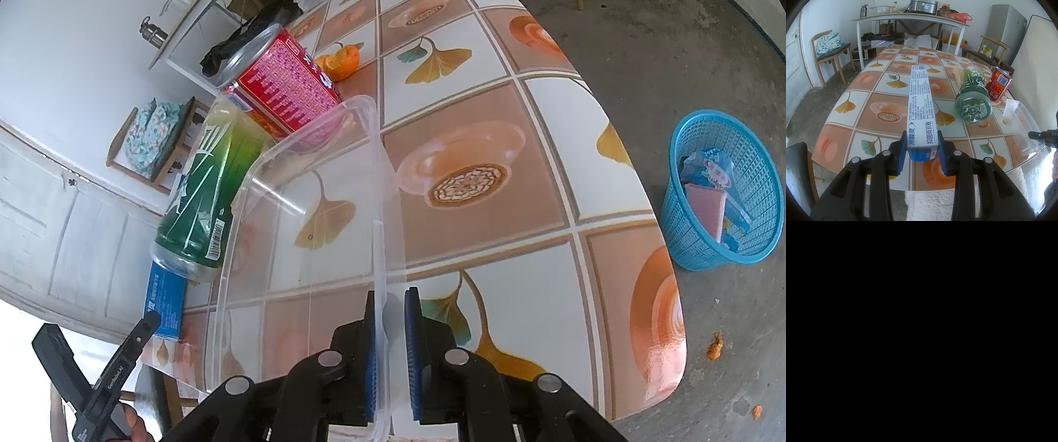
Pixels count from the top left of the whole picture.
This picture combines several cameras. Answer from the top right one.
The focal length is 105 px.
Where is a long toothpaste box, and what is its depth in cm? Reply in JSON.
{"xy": [921, 109], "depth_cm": 13.8}
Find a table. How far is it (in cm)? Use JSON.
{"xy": [891, 84], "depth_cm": 24.2}
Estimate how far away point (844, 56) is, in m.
1.19
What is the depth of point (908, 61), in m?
0.36
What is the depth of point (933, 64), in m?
0.37
